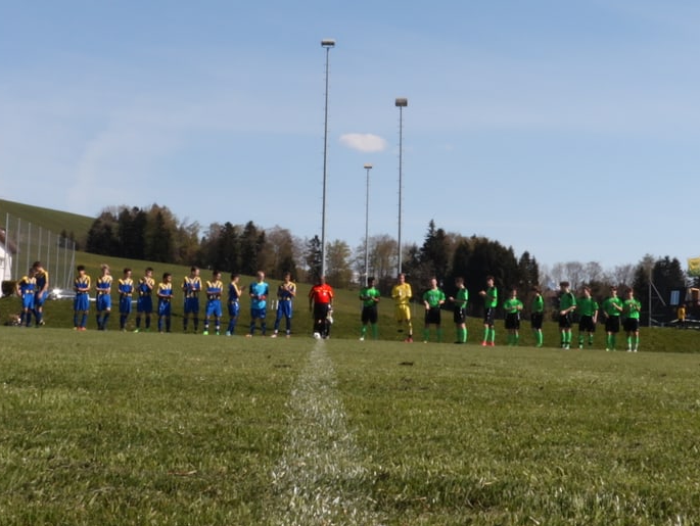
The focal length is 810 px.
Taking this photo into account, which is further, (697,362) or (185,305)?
(185,305)

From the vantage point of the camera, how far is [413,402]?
6392 millimetres

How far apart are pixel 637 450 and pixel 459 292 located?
21.1 meters

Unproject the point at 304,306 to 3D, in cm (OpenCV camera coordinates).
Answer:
(-372, 356, 6556)

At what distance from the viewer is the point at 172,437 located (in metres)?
4.36

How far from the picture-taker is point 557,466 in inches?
153

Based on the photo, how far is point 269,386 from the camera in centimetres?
745

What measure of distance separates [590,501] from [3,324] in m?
36.1

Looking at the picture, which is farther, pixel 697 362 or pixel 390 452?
pixel 697 362

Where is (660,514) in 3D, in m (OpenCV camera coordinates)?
(1.13, 0.92, 2.97)

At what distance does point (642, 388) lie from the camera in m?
8.61

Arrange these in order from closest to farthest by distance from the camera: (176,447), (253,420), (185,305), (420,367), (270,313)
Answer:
1. (176,447)
2. (253,420)
3. (420,367)
4. (185,305)
5. (270,313)

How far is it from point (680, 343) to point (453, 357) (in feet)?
85.2

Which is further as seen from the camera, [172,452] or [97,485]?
[172,452]

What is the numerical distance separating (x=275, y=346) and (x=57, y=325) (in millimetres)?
20405

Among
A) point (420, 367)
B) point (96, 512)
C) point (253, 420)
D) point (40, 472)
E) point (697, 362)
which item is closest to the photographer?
point (96, 512)

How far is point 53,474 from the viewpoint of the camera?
3335 millimetres

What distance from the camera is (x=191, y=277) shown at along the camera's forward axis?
29.1 m

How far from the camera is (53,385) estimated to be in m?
6.84

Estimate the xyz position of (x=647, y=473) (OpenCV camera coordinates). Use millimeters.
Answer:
(1379, 978, 3793)

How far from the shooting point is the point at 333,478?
11.3 feet

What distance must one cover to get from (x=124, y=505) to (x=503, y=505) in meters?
1.39

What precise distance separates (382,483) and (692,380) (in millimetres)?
8205
